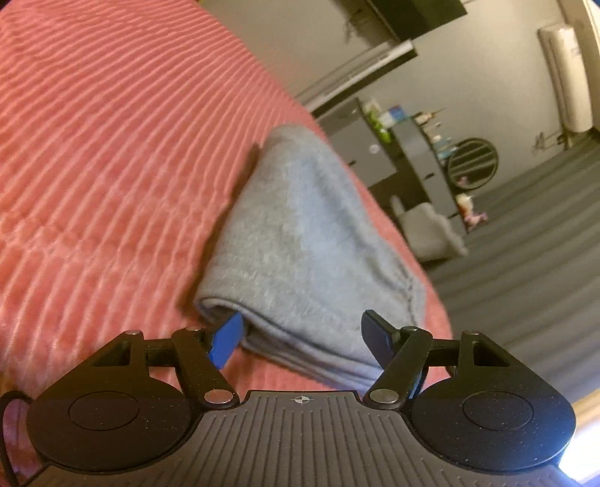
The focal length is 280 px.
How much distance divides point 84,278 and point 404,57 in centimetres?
163.6

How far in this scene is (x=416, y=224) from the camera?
1.575 meters

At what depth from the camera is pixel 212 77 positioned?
0.300m

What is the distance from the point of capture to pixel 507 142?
5.245 ft

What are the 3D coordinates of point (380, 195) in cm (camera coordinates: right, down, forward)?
(49.8, -33.2, 171.7)

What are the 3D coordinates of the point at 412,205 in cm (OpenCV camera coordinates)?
(72.6, -28.1, 174.3)

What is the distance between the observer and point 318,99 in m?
1.415

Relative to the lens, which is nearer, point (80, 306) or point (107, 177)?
point (80, 306)

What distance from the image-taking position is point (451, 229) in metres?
1.522

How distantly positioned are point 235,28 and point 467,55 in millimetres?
1454

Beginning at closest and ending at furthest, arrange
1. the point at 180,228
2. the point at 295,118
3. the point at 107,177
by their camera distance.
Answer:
the point at 107,177 → the point at 180,228 → the point at 295,118

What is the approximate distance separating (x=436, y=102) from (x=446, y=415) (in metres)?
1.955

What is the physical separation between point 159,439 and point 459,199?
89.19 inches

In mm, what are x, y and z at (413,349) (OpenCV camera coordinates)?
(37, 33, 84)

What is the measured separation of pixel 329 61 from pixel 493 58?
1.117 m

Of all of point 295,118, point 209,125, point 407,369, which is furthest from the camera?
point 295,118

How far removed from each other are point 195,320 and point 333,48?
177.5 cm

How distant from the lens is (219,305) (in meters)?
0.146

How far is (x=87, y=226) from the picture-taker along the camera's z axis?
12.2 cm

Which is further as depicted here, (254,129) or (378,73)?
(378,73)

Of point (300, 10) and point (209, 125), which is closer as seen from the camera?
point (209, 125)

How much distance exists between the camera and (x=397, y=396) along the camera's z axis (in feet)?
0.200

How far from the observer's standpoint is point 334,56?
4.701 ft
